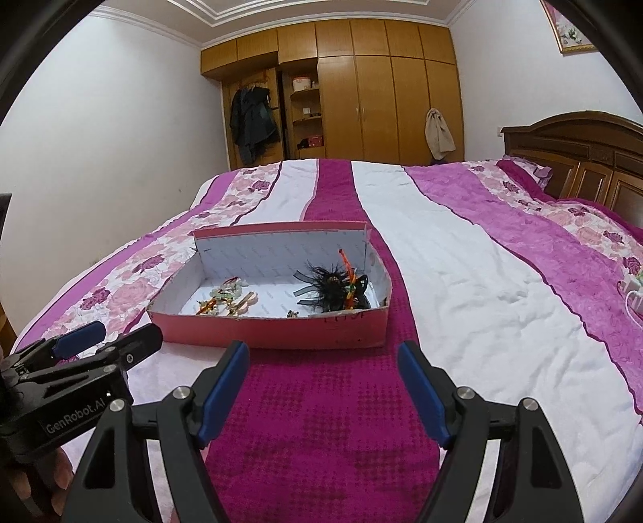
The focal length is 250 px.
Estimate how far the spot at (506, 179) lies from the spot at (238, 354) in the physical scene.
154.3 cm
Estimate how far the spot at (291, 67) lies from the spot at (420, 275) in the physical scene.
308.9 cm
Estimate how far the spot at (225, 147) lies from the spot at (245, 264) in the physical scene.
325.5 cm
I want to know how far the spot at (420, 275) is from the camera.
35.0 cm
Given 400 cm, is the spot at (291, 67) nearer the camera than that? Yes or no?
Yes
